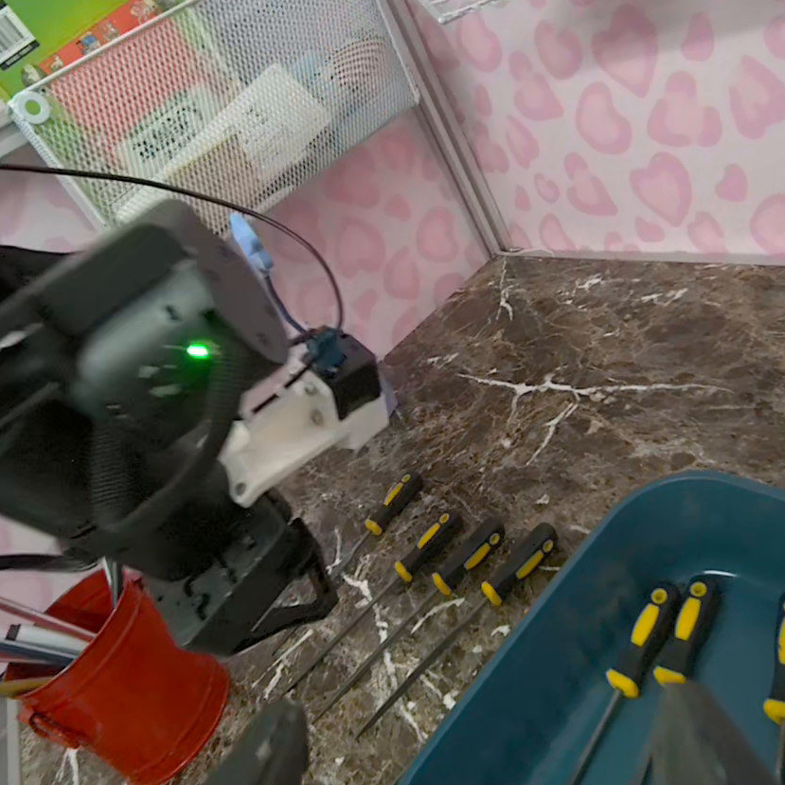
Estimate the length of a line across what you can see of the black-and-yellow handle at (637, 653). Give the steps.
Physical size ~ 6.1 cm
Opposite edges: (618, 691), (674, 585)
Size in pixels = sqrt((674 - 618)**2 + (691 - 585)**2) = 120 px
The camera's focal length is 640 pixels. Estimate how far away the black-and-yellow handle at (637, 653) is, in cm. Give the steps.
Depth = focal length * physical size / size in pixels = 640 * 6.1 / 120 = 32.5 cm
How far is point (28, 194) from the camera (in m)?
0.607
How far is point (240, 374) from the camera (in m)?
0.223
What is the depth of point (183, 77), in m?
0.581
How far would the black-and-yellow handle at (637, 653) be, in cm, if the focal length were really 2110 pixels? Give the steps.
Depth = focal length * physical size / size in pixels = 2110 * 6.1 / 120 = 107.3 cm
